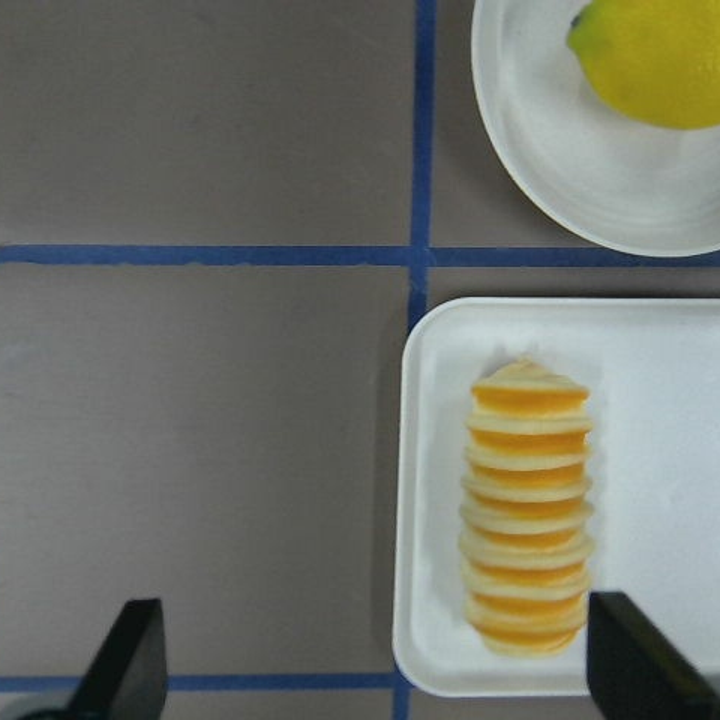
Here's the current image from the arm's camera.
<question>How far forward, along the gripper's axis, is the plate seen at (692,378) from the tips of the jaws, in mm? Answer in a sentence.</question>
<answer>Depth-wise, along the approach, the plate seen at (692,378) lies in front of the fingers by 217 mm.</answer>
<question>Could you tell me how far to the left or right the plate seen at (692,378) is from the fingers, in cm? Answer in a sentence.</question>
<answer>Taken left-right from the claw, the plate seen at (692,378) is located 18.8 cm right.</answer>
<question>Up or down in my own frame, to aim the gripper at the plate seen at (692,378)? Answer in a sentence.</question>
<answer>To aim directly at the plate seen at (692,378), the end effector must shift, in its own frame, up.</answer>
